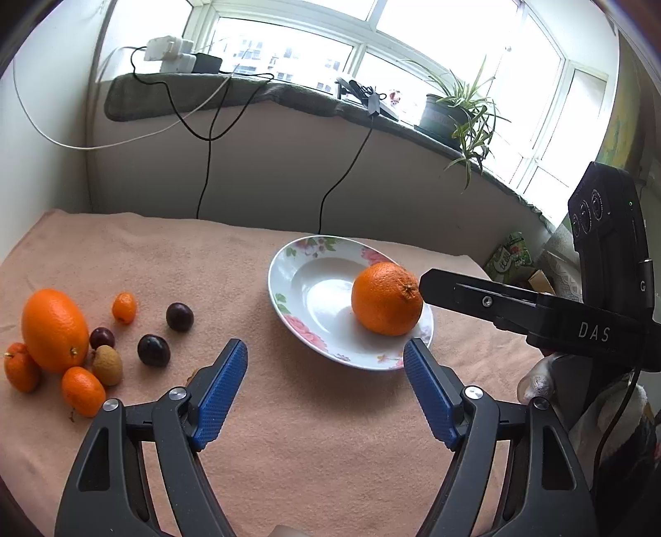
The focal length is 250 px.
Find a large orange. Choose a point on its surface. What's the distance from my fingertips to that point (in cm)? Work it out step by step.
Where the fingertips would meet: at (324, 340), depth: about 13.1 cm
Large orange: at (386, 299), depth: about 22.7 cm
Forward = object depth - fingertip depth = 22.7 - 13.1 = 9.6 cm
Right of the fingertips: about 5.6 cm
Down from the fingertips: about -1.2 cm
Distance = sqrt(forward^2 + right^2 + down^2) = sqrt(9.6^2 + 5.6^2 + (-1.2)^2) = 11.2 cm
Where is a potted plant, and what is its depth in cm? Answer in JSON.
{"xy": [455, 112], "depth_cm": 42.4}
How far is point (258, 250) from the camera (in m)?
0.301
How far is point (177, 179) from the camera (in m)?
0.372
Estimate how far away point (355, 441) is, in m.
0.161
